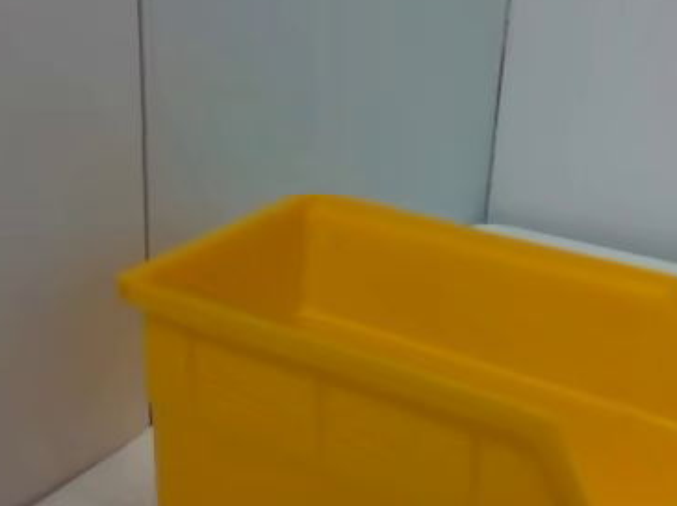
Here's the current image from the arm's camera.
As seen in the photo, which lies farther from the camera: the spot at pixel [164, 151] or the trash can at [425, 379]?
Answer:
spot at pixel [164, 151]
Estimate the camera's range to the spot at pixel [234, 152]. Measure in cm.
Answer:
59.5
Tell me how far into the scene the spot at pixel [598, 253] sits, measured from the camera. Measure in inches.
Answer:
33.2
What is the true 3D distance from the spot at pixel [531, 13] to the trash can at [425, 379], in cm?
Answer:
51.8
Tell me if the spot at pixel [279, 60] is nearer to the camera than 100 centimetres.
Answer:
Yes
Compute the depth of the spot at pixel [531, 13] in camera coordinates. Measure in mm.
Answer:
841
